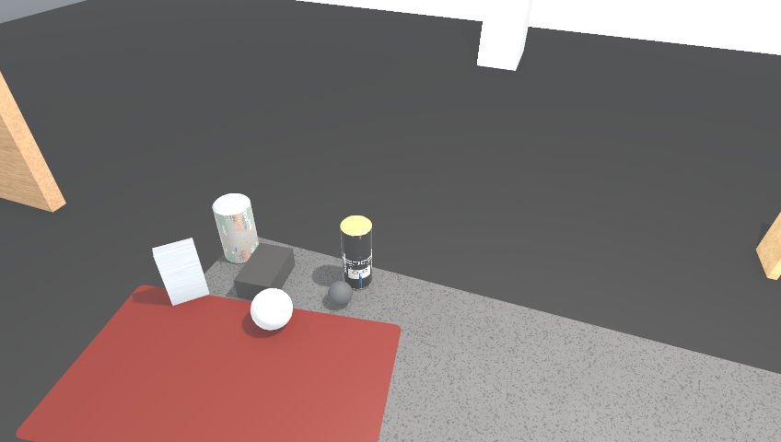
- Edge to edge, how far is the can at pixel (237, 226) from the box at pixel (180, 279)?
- approximately 6.8 cm
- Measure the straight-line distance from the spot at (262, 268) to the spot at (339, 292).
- approximately 14.8 cm
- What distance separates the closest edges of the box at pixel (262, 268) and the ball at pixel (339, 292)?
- approximately 9.1 cm
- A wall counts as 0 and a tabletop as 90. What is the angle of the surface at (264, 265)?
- approximately 90 deg
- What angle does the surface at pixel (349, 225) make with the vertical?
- approximately 89 deg
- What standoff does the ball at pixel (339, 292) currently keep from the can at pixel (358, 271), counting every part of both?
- approximately 1.2 cm
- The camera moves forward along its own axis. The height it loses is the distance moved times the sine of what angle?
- approximately 38 deg
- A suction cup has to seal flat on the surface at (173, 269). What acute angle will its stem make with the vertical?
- approximately 90 deg
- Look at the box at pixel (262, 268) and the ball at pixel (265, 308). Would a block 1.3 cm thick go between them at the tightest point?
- no
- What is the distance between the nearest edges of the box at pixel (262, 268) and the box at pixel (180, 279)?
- approximately 5.2 cm
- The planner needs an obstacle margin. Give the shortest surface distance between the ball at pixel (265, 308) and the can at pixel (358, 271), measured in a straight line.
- approximately 10.8 cm
